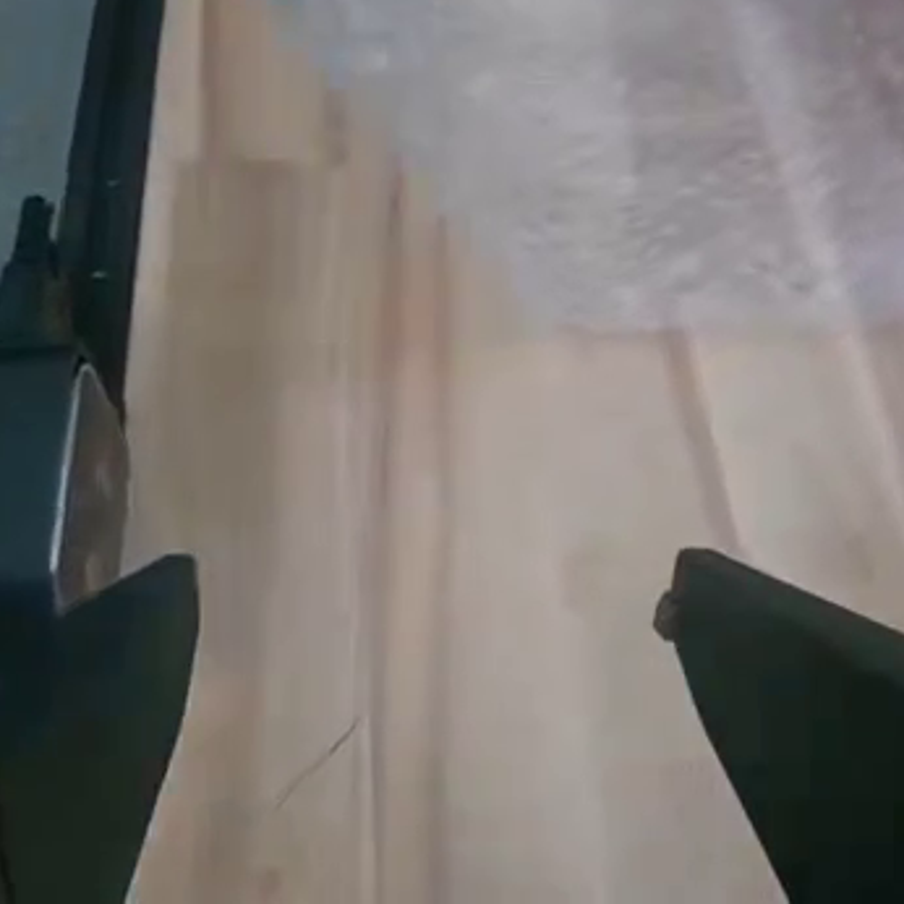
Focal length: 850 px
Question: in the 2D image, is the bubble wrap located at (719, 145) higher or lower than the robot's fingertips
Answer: higher

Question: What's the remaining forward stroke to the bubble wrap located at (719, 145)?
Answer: 17.3 centimetres

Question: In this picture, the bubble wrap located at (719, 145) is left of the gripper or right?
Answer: right

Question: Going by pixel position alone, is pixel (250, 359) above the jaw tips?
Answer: yes

